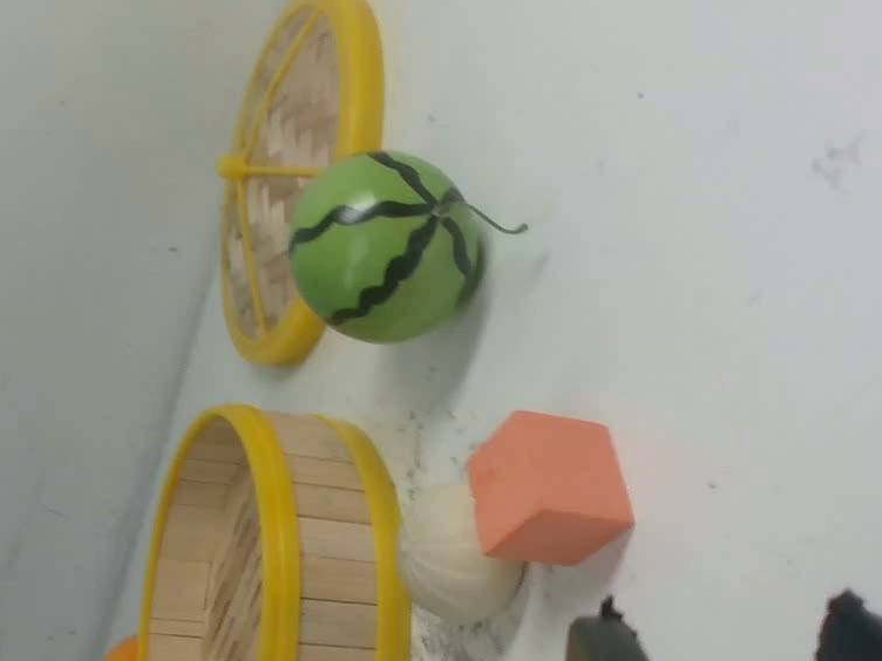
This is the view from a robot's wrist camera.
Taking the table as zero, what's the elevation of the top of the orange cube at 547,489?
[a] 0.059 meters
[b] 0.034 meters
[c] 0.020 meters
[b]
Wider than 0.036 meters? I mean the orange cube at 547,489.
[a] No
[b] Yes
[b]
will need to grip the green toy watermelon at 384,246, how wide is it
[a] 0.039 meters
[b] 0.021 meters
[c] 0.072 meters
[c]
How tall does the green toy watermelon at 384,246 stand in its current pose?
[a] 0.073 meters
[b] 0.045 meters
[a]
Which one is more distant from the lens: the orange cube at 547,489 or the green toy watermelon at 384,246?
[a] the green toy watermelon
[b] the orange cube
[a]
